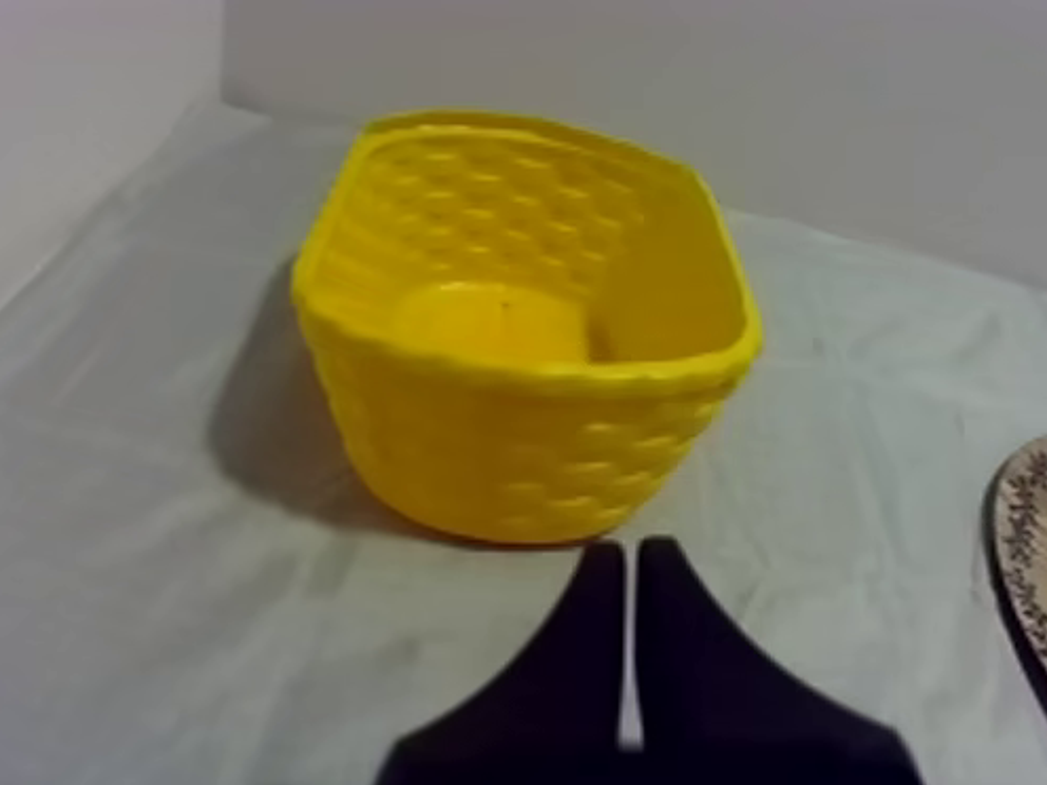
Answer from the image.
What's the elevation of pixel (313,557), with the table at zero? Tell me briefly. It's 0.0 centimeters up.
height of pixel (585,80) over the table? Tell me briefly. It's 8.4 centimeters up.
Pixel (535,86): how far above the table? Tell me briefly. It's 7.1 centimeters up.
